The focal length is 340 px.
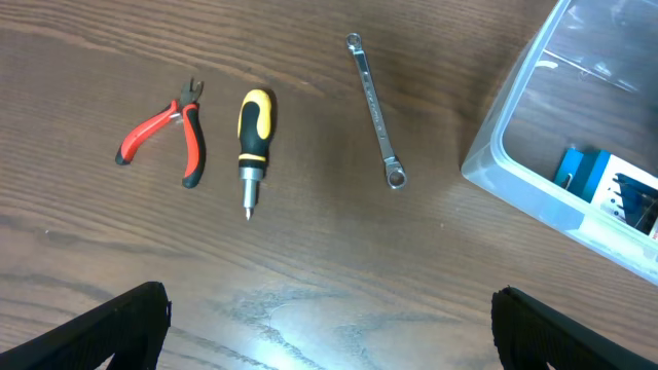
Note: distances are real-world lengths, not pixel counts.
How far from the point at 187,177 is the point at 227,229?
0.062m

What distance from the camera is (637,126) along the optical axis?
12.75 inches

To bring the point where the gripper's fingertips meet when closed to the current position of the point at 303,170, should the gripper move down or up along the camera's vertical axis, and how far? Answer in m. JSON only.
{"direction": "up", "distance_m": 0.049}

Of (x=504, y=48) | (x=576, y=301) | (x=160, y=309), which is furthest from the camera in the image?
(x=504, y=48)

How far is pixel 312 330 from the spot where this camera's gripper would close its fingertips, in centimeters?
22.6

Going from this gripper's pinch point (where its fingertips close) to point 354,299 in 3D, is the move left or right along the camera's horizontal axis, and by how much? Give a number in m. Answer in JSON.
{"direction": "right", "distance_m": 0.022}

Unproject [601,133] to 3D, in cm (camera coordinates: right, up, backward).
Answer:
(26.5, 5.2, -32.4)

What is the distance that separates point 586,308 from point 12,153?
22.33 inches

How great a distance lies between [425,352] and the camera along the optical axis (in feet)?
0.966

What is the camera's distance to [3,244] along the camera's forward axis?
315 mm

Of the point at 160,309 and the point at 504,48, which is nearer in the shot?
the point at 160,309

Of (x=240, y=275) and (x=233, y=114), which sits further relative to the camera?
(x=233, y=114)

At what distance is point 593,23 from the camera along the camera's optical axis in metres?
0.343

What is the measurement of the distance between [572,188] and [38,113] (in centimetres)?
52.8

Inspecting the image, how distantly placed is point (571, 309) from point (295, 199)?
0.885 feet

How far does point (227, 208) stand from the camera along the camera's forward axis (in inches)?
12.52

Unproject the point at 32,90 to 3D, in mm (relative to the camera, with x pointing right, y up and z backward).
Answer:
(-308, 98, -341)

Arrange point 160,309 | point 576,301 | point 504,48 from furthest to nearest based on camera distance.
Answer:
1. point 504,48
2. point 576,301
3. point 160,309

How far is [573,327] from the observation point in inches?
2.76

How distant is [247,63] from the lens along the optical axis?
0.343 meters

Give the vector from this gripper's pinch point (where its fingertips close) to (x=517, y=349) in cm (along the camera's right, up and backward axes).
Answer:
(4.8, -0.8, 1.1)

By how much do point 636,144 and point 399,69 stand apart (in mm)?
241

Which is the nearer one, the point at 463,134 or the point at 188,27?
the point at 463,134

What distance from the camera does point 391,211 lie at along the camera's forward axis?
0.315 m

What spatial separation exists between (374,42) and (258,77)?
125mm

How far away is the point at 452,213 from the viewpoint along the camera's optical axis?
314 mm

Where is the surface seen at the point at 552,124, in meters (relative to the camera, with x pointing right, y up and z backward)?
(0.217, 0.060, -0.326)
